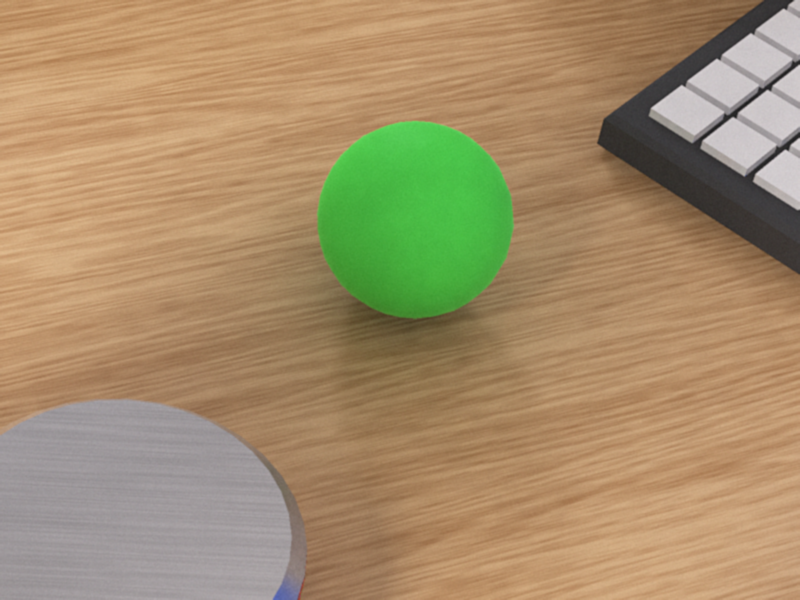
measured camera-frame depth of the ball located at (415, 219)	0.568 m.
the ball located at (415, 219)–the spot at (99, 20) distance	0.158 m.
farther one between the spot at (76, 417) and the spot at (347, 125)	The spot at (347, 125).
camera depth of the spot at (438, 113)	0.667 m.
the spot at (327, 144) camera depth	0.650 m.
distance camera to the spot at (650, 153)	0.652 m.
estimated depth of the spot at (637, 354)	0.608 m.
